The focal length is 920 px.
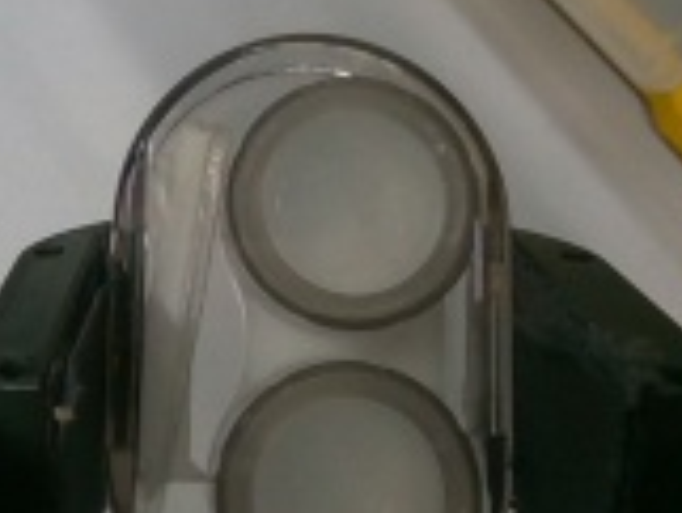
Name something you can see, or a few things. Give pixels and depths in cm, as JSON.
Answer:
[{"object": "small case", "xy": [311, 354], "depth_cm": 8.1}]

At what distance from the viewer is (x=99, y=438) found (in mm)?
83

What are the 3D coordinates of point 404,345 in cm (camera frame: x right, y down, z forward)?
(0.5, 0.8, 8.3)

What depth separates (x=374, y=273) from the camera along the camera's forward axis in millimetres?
81

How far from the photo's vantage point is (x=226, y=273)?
0.083 m

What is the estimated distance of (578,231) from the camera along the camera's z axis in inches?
12.02

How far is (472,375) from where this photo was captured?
0.086 meters

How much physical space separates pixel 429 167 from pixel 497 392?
22 millimetres

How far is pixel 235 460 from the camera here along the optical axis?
79mm

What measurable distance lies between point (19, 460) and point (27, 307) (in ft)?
0.055

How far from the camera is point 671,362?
7.5cm

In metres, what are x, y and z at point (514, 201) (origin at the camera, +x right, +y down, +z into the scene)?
(0.054, -0.018, 0.308)

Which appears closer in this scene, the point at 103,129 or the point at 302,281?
the point at 302,281

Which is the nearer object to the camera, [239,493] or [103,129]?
[239,493]

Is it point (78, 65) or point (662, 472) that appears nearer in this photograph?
point (662, 472)

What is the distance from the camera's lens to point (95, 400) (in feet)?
0.272

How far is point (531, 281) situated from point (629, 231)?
228 millimetres
